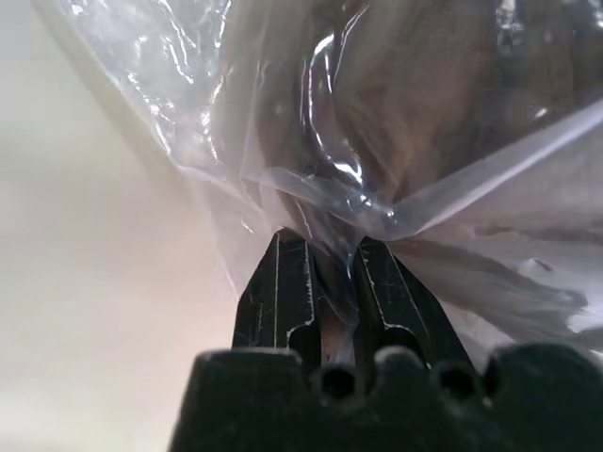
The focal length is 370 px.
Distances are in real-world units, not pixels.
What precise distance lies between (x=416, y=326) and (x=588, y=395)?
2.5 centimetres

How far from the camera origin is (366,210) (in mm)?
93

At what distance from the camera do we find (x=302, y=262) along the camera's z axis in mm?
78

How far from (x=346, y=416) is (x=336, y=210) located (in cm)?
5.2

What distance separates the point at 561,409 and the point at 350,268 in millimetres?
45

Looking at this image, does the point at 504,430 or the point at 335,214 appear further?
the point at 335,214

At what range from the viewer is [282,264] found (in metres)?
0.077

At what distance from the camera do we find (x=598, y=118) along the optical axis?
11.1 centimetres

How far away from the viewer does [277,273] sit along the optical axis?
7.5 cm

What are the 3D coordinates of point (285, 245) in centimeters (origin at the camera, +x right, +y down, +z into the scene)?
(-0.2, 0.4, 8.2)

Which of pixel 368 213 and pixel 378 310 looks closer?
pixel 378 310

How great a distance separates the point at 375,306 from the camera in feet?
0.225

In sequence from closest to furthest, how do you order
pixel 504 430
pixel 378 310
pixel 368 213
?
pixel 504 430 < pixel 378 310 < pixel 368 213

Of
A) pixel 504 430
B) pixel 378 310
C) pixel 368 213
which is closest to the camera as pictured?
pixel 504 430

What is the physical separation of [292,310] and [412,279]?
0.089 feet

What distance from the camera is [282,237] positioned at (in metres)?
0.085

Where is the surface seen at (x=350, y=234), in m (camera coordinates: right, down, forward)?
(0.013, 0.002, 0.090)

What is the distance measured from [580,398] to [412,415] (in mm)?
23

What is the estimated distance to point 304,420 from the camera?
4.9 cm

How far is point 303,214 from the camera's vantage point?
93 mm

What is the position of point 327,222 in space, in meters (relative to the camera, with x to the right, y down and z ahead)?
(0.008, -0.001, 0.091)

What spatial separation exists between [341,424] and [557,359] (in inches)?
1.40
